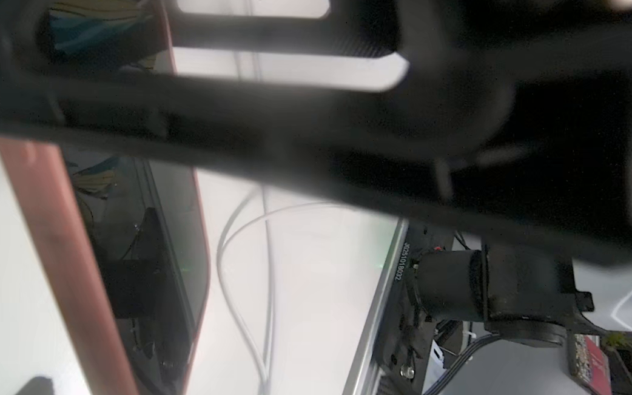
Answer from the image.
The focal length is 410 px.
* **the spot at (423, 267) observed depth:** 18.0 inches
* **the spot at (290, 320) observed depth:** 13.2 inches
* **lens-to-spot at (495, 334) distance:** 16.6 inches
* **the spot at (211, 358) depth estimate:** 10.8 inches
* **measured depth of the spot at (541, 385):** 26.9 inches
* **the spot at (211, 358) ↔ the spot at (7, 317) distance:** 5.2 inches
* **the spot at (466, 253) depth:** 17.8 inches
